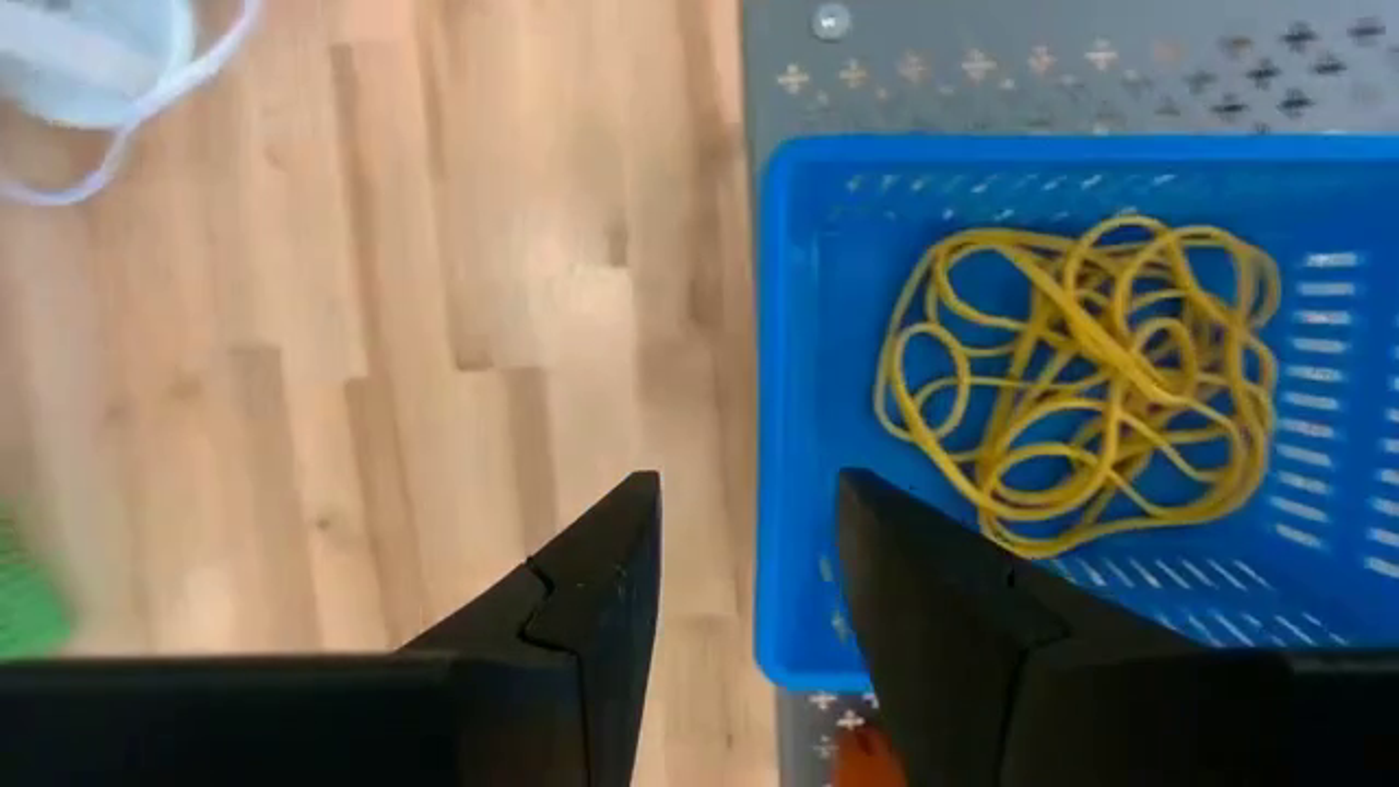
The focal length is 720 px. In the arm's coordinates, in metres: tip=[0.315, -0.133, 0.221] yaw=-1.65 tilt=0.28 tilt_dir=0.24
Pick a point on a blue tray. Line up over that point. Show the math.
Blue tray: at (1275, 578)
Where the gripper would land: (766, 388)
Gap right in the image ≈ 0.143 m
Gap up in the image ≈ -0.042 m
Image right, in the arm's axes = (cos(yaw), sin(yaw)) = (cos(-1.65), sin(-1.65)) = (-0.079, -0.997)
Image up, in the arm's axes = (-sin(yaw), cos(yaw)) = (0.997, -0.079)
Move = gap right · image right + gap up · image up = 0.143 · (-0.079, -0.997) + (-0.042) · (0.997, -0.079) = (-0.053, -0.139) m
Target = tip + move = (0.315, -0.133) + (-0.053, -0.139) = (0.262, -0.272) m
Length of the move = √((-0.053)² + (-0.139)²) = 0.149 m
Lined up before the move (within 0.02 m)? 0.149 ≥ 0.02, so no
